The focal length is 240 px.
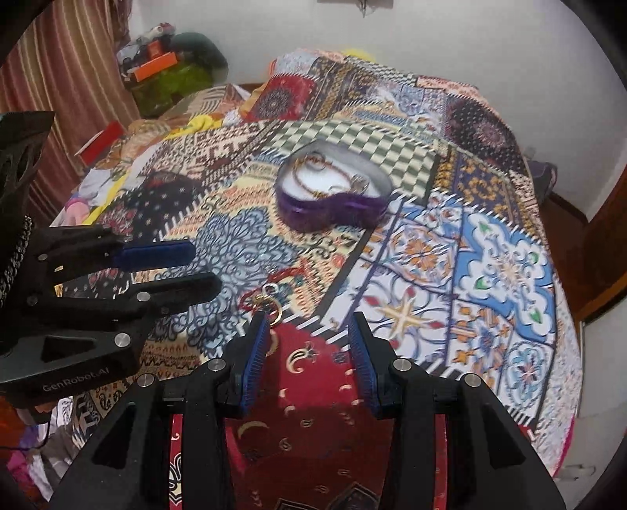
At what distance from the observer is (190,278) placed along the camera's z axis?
122 millimetres

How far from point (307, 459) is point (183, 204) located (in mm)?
250

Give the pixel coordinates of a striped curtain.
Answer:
[59, 79]

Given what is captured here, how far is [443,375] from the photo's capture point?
10.7 cm

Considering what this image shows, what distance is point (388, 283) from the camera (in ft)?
0.55

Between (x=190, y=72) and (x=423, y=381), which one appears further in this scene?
(x=190, y=72)

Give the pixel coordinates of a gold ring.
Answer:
[274, 310]

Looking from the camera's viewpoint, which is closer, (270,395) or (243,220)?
(270,395)

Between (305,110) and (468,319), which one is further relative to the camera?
(305,110)

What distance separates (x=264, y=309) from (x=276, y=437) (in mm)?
83

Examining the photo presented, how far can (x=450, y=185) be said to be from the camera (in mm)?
242

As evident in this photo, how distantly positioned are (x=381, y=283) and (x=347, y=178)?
103mm

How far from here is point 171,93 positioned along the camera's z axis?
1.00 metres

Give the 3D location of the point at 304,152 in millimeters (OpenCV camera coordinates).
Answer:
(-1, -103, 217)

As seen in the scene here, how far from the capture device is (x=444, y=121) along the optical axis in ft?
1.55

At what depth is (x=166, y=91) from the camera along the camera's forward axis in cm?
107.5

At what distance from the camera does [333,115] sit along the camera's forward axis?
0.45m

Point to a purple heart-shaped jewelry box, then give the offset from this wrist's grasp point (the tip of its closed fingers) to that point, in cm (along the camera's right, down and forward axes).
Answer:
(325, 214), offset (1.5, -7.2, 5.9)

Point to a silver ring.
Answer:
(269, 289)

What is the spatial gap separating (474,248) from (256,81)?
1751mm

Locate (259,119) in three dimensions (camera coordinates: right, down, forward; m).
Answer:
(-0.117, -0.360, 0.542)
